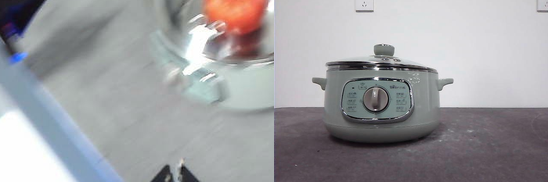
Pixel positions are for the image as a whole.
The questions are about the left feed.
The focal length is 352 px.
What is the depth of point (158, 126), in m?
0.513
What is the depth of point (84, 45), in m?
0.599
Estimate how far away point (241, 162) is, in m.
0.467
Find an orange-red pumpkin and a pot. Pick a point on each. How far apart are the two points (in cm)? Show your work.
Orange-red pumpkin: at (235, 4), depth ≈ 43.5 cm
Pot: at (263, 87), depth ≈ 40.7 cm
Offset across the image ≈ 10.8 cm
Depth offset = 43.5 - 40.7 = 2.8 cm
Total distance = sqrt(offset across the image^2 + depth offset^2) = sqrt(10.8^2 + 2.8^2) = 11.2 cm
